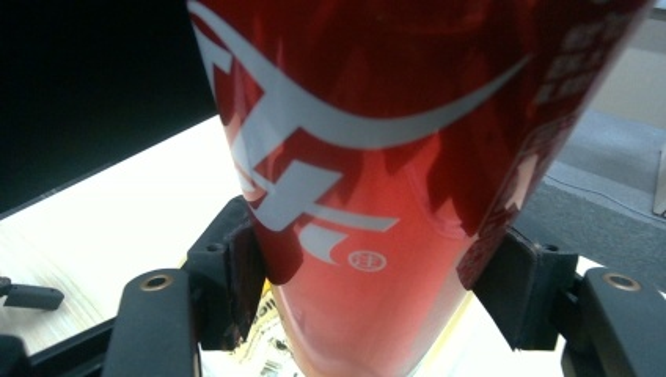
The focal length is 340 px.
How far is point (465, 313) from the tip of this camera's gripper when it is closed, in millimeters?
275

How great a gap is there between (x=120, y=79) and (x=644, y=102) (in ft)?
5.385

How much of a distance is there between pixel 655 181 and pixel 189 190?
186.6 cm

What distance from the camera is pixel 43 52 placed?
28.44 inches

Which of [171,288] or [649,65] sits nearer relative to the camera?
[171,288]

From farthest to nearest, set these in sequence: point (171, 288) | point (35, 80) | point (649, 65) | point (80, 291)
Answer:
point (649, 65)
point (35, 80)
point (80, 291)
point (171, 288)

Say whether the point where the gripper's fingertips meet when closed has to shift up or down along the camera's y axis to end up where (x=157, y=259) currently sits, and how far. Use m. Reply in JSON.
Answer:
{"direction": "down", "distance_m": 0.073}

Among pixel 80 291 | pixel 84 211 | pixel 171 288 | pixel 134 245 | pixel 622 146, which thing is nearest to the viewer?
pixel 171 288

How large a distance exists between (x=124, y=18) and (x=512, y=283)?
993 millimetres

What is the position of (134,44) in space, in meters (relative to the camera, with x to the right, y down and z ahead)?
(-0.485, -0.351, 0.829)

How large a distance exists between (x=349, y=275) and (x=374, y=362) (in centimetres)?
3.6

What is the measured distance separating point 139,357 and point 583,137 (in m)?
2.103

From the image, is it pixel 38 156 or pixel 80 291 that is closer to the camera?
pixel 80 291

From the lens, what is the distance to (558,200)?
1.364 m

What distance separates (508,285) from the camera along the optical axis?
7.6 centimetres

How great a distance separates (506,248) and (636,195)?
178.4 centimetres

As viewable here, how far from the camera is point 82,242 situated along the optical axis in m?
0.394

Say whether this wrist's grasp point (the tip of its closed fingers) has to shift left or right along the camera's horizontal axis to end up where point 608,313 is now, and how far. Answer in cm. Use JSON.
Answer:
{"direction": "right", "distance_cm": 3.5}

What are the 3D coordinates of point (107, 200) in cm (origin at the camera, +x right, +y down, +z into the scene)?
(-29.5, 1.6, 44.4)

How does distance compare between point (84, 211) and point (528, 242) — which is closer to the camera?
point (528, 242)

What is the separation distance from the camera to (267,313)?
12.34 inches

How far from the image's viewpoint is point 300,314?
79mm

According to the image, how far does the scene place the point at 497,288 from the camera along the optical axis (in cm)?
8.0

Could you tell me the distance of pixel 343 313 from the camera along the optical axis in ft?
0.229

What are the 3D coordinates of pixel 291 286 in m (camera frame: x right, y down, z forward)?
(-0.009, 0.021, 0.073)

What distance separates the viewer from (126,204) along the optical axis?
43.8cm

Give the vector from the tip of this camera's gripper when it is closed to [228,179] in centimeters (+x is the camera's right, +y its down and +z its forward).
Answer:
(-15.4, -1.8, 36.5)
